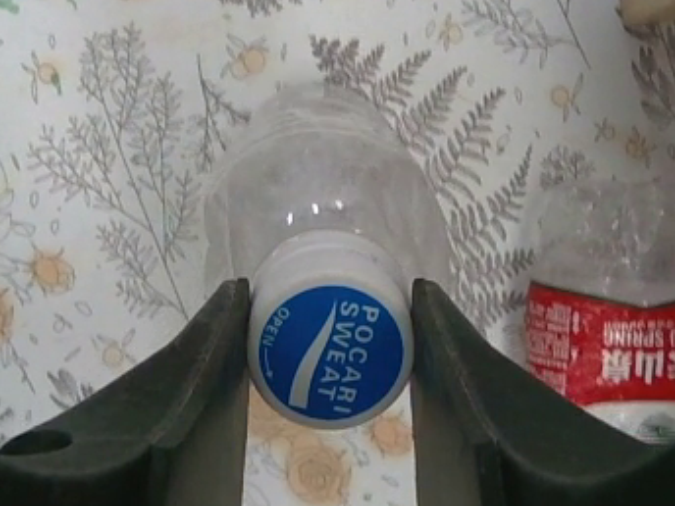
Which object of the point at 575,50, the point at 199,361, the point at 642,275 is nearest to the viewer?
the point at 199,361

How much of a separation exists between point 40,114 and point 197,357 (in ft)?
0.910

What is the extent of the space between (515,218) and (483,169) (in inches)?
1.05

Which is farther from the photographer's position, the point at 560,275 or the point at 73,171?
the point at 73,171

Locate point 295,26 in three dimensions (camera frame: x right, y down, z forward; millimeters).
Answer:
(-19, -102, 341)

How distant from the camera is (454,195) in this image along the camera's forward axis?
35.0 centimetres

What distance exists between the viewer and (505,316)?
357mm

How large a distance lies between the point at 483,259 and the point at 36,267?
0.205 m

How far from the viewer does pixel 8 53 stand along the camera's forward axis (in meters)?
0.342

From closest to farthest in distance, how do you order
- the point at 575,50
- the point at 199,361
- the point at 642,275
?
1. the point at 199,361
2. the point at 642,275
3. the point at 575,50

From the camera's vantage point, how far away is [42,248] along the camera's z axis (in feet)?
1.157

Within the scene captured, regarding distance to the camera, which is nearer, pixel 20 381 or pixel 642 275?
pixel 642 275

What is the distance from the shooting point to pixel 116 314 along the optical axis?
35.7 centimetres

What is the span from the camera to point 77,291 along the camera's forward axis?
13.98 inches

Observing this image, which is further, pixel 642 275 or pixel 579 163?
pixel 579 163

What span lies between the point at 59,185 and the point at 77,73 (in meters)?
0.051

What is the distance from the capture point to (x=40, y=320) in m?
0.357

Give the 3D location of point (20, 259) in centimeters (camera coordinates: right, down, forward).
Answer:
(-14.5, 0.3, 35.3)

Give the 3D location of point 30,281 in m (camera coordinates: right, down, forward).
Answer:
(-0.141, 0.013, 0.355)

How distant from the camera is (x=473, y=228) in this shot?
1.155 ft

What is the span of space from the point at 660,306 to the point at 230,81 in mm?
205

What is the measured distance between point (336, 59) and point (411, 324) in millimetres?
235

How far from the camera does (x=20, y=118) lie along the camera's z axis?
346mm
